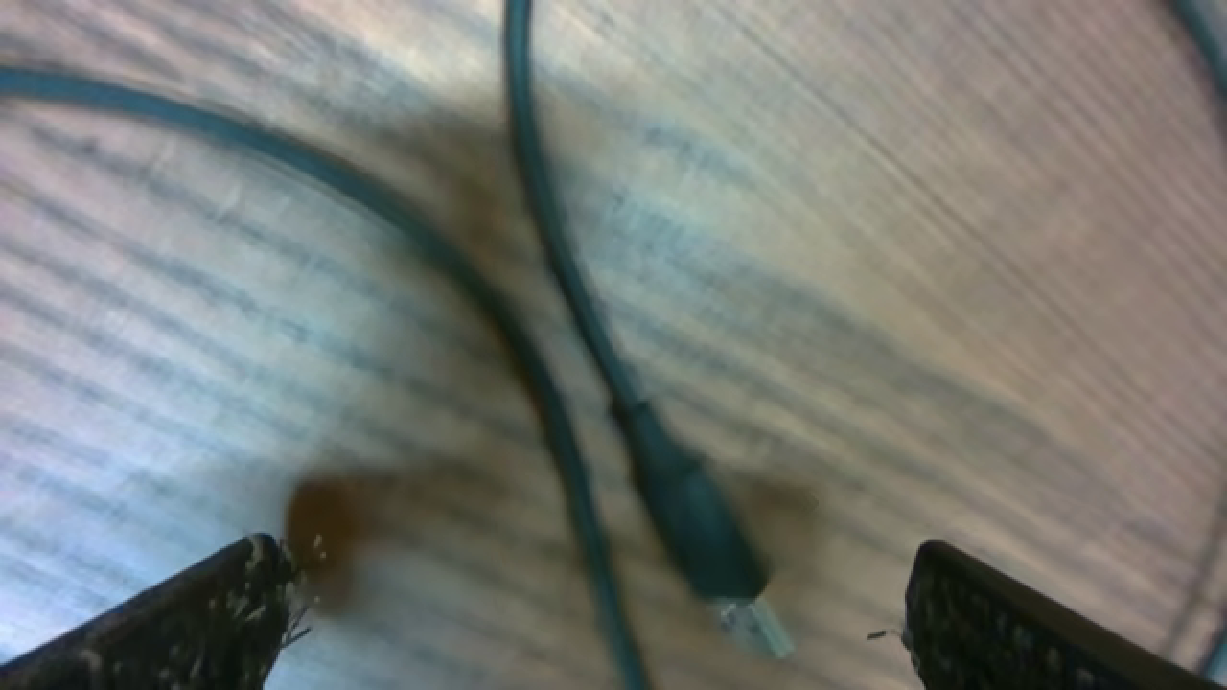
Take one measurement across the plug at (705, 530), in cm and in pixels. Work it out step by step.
True size ≈ 1.4 cm
Edges: (669, 552), (735, 513)
Size in the image = sqrt((735 - 669)^2 + (552 - 513)^2) = 77 px
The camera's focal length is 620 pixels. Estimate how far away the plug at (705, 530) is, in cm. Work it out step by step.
Distance = focal length * true size / size in the image = 620 * 1.4 / 77 = 11.3 cm
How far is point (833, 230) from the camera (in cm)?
11.2
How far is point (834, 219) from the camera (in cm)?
11.2
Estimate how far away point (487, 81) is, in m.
0.10
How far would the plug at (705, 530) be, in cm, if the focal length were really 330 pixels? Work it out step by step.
Distance = focal length * true size / size in the image = 330 * 1.4 / 77 = 6.0 cm
